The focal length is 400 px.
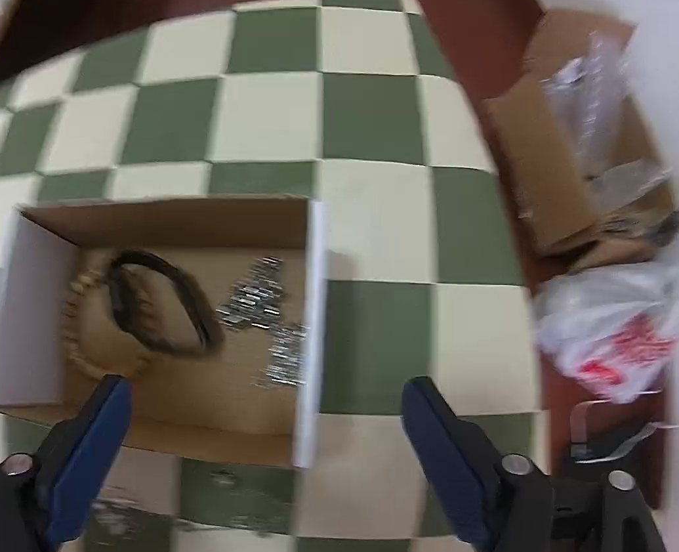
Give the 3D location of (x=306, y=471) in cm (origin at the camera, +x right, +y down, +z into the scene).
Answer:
(-1.6, 11.8, 22.4)

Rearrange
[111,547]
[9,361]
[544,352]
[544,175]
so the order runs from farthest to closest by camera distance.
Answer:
1. [544,352]
2. [544,175]
3. [111,547]
4. [9,361]

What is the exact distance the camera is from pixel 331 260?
0.253 meters

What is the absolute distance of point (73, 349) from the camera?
0.741 feet

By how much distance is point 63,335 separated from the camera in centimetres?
22.8

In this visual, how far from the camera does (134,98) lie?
279 mm

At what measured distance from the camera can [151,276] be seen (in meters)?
0.245

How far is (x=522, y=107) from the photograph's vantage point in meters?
0.632

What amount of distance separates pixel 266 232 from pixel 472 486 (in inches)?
7.12

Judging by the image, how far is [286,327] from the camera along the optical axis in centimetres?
24.1

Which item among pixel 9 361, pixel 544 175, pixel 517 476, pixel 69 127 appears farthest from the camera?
pixel 544 175

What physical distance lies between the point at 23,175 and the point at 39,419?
22.3 centimetres

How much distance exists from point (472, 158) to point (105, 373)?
0.956 ft

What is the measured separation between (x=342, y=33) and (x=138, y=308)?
0.879ft

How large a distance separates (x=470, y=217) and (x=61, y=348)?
11.59 inches

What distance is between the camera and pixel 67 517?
60 millimetres

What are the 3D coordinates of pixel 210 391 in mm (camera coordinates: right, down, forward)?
(-77, 71, 231)

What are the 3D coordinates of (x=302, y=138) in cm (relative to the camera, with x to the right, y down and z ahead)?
(-2.4, -9.6, 27.2)

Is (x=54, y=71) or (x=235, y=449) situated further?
(x=54, y=71)

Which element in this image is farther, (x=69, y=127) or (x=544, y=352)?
(x=544, y=352)

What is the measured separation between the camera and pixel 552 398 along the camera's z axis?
2.198 ft

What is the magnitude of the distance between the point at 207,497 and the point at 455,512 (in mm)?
195

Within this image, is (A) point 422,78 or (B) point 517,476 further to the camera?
(A) point 422,78
